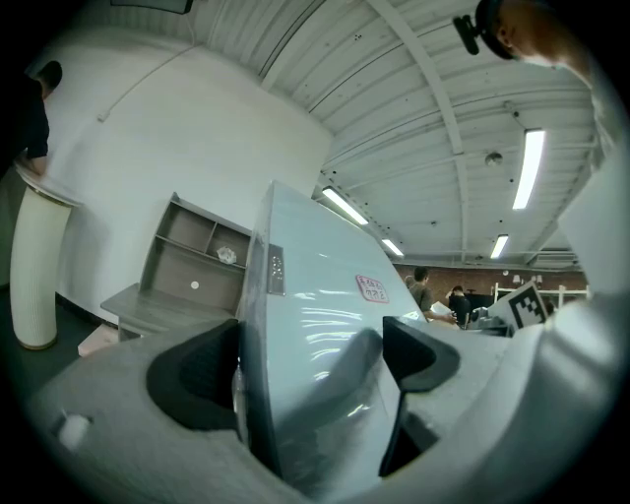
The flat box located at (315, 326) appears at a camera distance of 3.3 in.
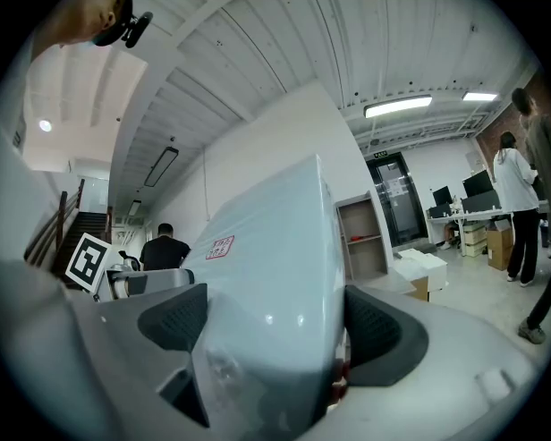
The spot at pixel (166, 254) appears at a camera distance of 45.1 in.
